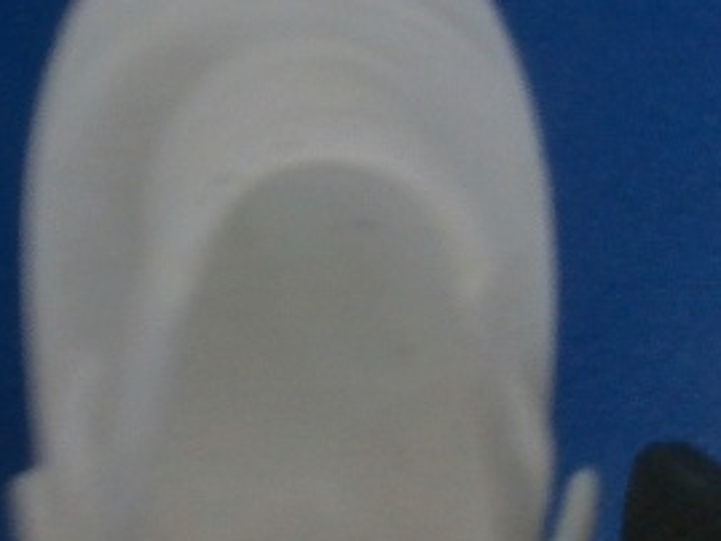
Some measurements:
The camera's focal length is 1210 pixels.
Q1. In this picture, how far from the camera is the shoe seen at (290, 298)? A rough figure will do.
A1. Close to 13 centimeters.

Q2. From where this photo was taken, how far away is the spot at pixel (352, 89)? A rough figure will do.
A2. Roughly 13 centimeters.

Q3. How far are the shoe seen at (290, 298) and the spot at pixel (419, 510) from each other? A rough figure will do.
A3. ~3 centimeters

